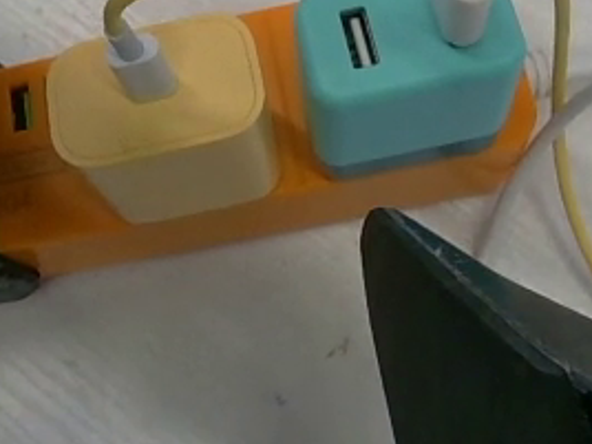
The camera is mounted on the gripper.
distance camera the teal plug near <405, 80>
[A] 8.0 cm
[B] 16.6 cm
B
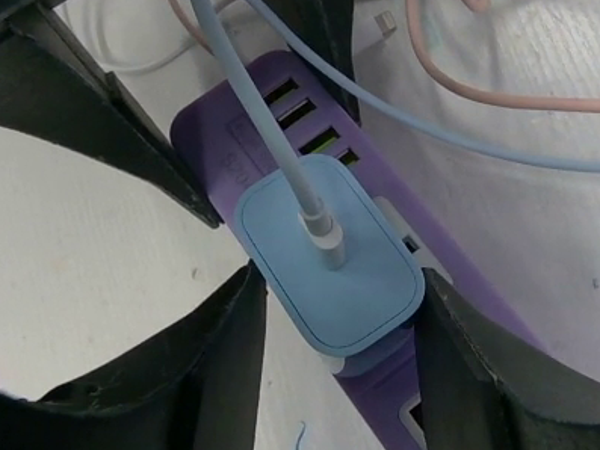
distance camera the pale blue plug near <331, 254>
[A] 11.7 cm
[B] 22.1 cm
A
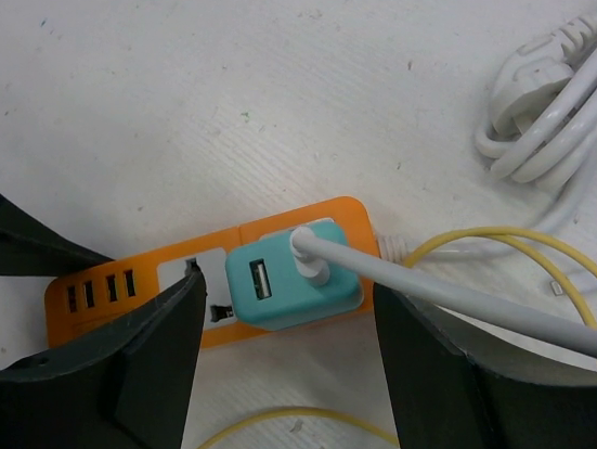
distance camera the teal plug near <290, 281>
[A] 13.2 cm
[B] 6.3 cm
A
